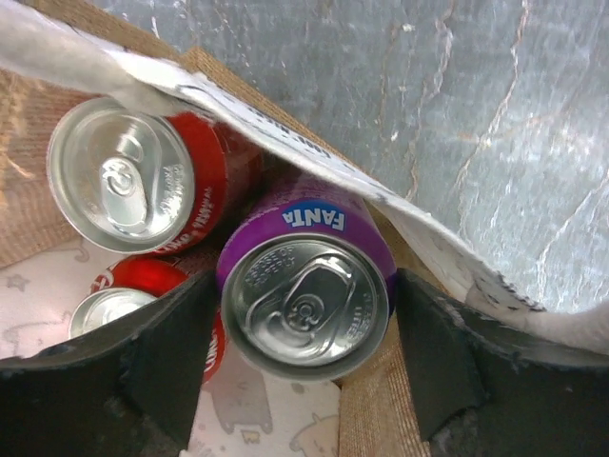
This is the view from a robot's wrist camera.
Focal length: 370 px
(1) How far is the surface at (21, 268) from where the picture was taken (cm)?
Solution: 17 centimeters
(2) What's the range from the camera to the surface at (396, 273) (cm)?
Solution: 13 centimeters
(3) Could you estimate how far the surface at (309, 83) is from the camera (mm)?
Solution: 221 millimeters
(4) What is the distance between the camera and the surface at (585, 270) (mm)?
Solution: 229 millimeters
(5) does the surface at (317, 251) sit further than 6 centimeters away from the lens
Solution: yes
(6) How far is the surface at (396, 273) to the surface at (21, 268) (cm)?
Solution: 17 centimeters
